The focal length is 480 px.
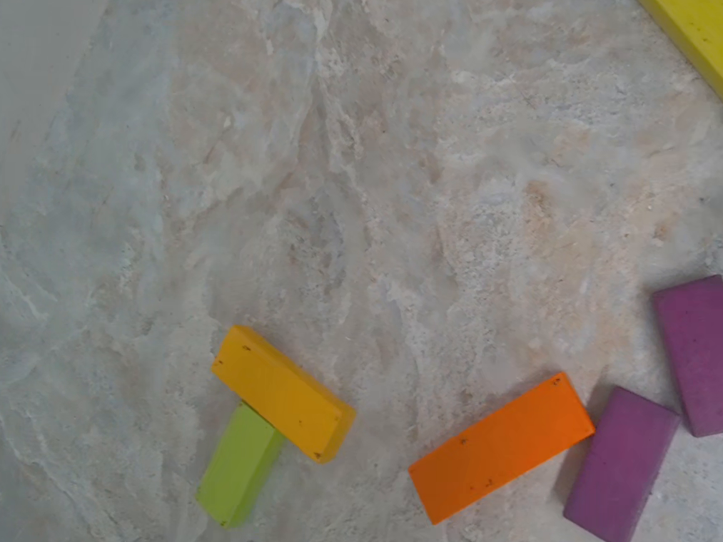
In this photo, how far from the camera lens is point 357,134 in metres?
0.29

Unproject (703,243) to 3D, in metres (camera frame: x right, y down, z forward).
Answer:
(0.152, -0.012, 0.188)

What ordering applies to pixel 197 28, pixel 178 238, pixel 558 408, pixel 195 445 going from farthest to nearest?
pixel 197 28 > pixel 178 238 > pixel 195 445 > pixel 558 408

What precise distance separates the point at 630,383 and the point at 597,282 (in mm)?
46

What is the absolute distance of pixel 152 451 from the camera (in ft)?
1.09

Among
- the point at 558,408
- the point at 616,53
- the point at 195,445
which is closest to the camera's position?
the point at 558,408

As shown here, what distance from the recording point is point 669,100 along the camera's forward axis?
0.20 m

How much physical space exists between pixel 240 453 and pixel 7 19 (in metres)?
0.35

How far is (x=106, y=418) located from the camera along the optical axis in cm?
35.6

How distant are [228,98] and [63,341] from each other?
7.83 inches

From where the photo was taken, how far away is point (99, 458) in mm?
354

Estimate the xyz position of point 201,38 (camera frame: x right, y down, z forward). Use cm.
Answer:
(-10.4, -15.0, 37.0)

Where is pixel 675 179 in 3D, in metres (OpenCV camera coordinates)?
(0.145, -0.040, 0.198)

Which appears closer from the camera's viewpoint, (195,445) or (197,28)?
(195,445)

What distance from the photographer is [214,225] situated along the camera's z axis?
1.100ft

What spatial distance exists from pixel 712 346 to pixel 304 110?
0.26 m

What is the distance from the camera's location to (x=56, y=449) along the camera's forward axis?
37.5 centimetres

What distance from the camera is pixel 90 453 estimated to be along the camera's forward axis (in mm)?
358

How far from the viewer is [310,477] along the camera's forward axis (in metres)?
0.27

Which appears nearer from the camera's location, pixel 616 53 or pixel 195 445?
pixel 616 53

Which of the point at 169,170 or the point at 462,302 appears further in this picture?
the point at 169,170

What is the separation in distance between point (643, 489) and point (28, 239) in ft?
1.49

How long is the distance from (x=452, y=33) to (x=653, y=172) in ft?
0.44
